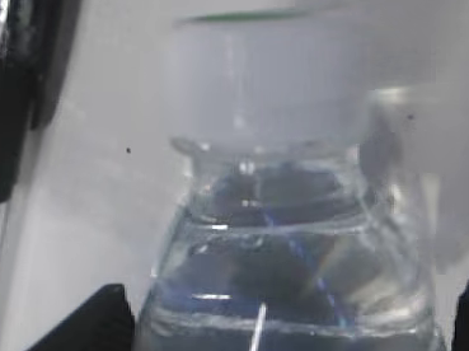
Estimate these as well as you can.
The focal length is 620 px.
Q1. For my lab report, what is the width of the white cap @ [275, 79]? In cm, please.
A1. approx. 2.8cm

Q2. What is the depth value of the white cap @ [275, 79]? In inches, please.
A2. approx. 5.1in

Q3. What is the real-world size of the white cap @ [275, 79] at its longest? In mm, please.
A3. approx. 41mm

